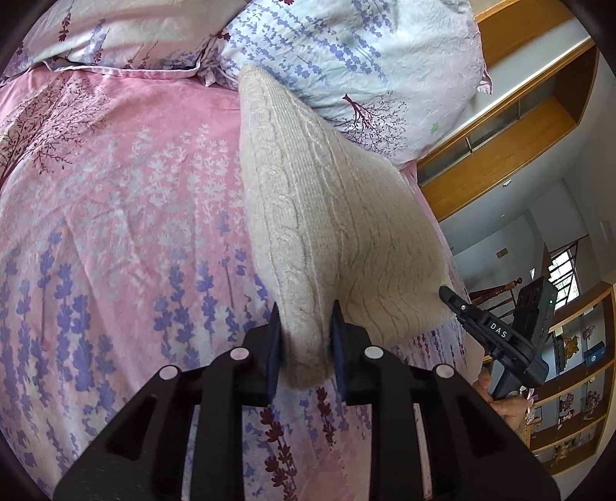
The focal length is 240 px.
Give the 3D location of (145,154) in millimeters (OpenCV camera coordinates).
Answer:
(-100, -60, 113)

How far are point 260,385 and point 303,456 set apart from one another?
7.5cm

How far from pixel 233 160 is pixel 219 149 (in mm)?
15

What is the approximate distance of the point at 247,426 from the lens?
88 mm

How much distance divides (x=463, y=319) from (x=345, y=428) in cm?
18.8

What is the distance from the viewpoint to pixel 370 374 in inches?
2.72

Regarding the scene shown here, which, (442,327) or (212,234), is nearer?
(212,234)

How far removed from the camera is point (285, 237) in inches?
3.91

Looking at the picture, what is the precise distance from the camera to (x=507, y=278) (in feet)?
11.073

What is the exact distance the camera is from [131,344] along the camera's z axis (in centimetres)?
7.3

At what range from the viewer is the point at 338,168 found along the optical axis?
0.460 feet

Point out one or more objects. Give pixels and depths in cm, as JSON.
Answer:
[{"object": "beige knit sweater", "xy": [327, 215], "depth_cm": 11.6}]

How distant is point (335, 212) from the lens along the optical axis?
121mm

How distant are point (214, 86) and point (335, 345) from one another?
0.267m

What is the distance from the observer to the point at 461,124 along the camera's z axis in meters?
0.549

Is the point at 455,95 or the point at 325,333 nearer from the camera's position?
the point at 325,333

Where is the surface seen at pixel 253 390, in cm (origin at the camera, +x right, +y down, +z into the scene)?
(-1.6, 4.3, 6.3)
